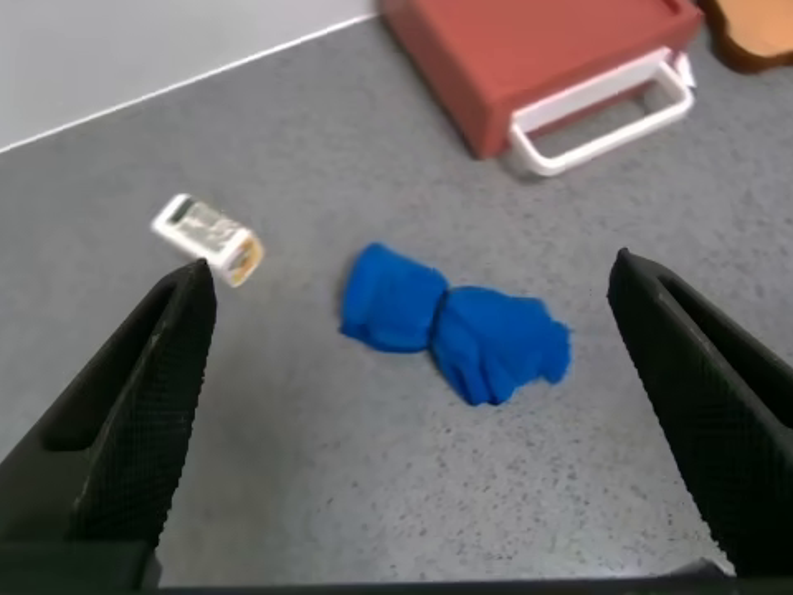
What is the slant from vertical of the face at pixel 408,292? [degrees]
88
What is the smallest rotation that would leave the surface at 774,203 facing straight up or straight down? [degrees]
0
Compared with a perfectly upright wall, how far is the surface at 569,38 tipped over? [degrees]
86
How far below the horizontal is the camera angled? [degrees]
68
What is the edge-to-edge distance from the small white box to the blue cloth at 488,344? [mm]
84
